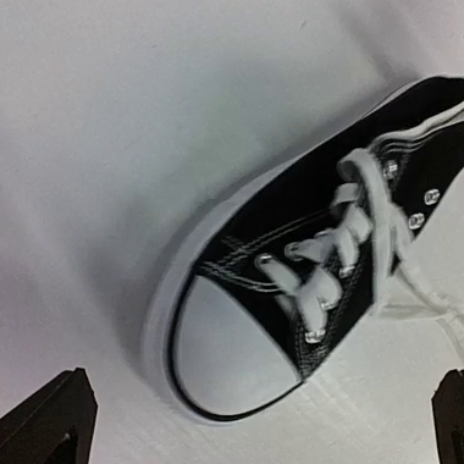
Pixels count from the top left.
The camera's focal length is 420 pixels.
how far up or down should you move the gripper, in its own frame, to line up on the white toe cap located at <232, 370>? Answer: down: 8.3 cm
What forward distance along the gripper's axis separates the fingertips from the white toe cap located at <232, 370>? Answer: ~7.6 cm
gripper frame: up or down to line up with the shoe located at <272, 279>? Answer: down
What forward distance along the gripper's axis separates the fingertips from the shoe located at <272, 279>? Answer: ~8.2 cm
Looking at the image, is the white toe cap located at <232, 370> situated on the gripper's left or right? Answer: left
